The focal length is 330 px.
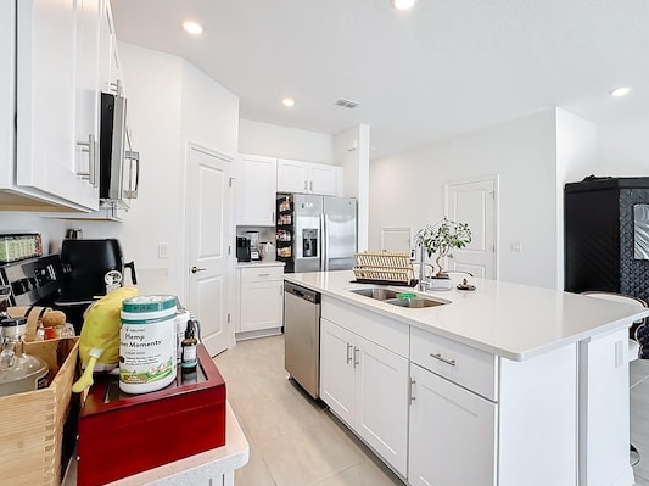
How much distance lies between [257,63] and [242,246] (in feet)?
7.48

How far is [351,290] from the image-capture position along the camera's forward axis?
225cm

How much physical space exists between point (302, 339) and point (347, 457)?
847mm

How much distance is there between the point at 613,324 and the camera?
1379mm

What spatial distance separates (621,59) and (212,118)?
12.0 feet

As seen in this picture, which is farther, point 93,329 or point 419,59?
point 419,59

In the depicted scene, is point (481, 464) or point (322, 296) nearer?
point (481, 464)

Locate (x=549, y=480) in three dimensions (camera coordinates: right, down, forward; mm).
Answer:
(919, 962, 1332)

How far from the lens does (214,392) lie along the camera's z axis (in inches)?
27.9

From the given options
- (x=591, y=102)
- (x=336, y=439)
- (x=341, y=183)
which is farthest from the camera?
(x=341, y=183)

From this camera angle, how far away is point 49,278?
1793 millimetres

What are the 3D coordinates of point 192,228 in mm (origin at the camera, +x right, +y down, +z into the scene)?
(-1217, -146, 3152)

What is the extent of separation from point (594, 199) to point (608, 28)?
186 centimetres

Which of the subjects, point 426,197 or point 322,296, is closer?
point 322,296

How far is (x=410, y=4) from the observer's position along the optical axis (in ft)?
6.63

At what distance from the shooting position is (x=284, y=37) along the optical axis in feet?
8.10

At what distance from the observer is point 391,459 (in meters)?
1.69

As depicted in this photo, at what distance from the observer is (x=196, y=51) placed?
2.75m

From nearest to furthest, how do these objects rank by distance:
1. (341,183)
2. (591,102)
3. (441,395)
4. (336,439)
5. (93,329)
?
(93,329) < (441,395) < (336,439) < (591,102) < (341,183)

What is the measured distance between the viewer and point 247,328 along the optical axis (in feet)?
12.8

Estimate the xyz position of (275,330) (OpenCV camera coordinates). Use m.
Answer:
(-0.59, 1.08, 4.21)

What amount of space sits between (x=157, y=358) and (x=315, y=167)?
410 cm

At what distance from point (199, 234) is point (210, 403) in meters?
2.74
